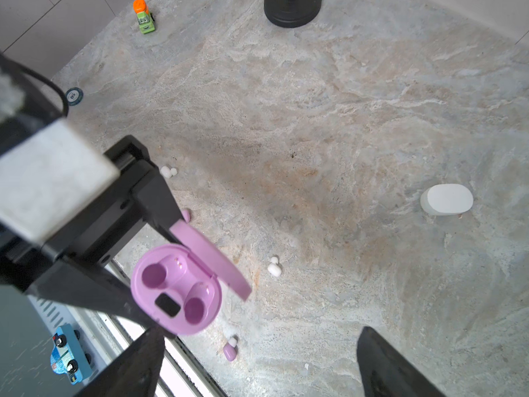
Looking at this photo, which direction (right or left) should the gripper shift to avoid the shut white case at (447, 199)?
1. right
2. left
2.

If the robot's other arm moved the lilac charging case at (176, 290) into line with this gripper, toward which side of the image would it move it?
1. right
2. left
1.

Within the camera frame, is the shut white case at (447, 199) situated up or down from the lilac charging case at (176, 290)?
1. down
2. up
2.

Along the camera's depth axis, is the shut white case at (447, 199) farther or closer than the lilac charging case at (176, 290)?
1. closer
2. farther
2.

